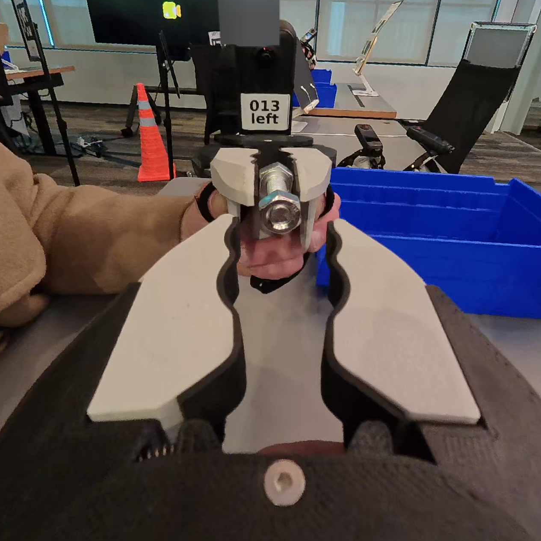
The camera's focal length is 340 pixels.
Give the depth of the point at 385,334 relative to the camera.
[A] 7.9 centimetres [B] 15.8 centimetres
[A]
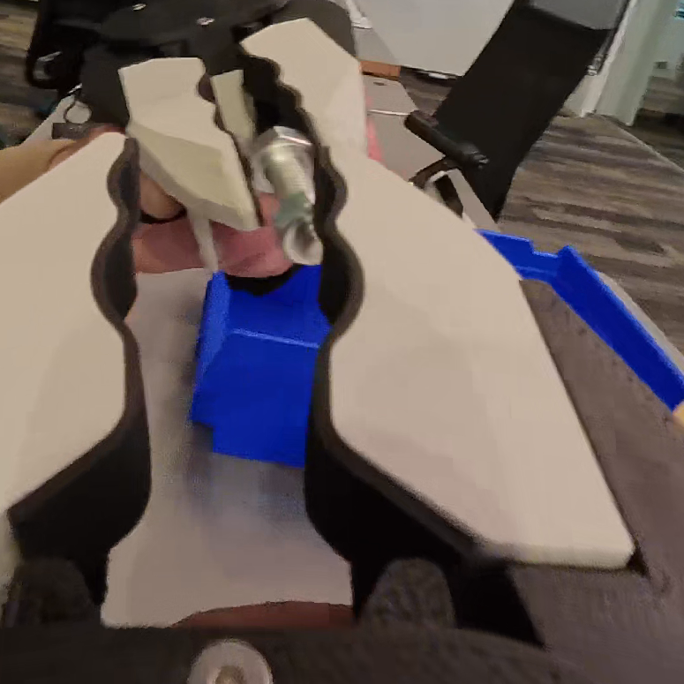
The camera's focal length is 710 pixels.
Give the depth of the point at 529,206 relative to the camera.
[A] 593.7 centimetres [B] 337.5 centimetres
[B]
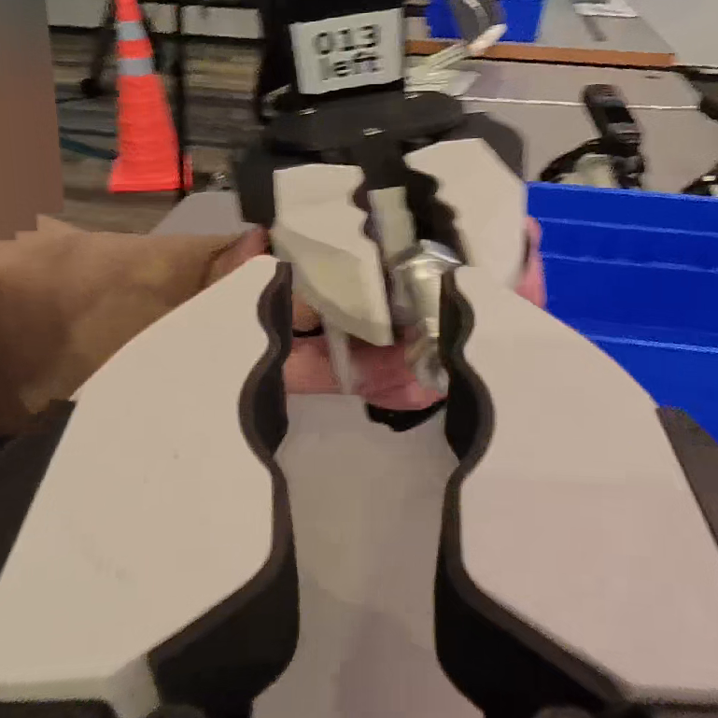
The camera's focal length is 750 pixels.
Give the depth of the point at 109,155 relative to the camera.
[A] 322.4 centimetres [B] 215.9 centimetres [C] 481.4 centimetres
[A]
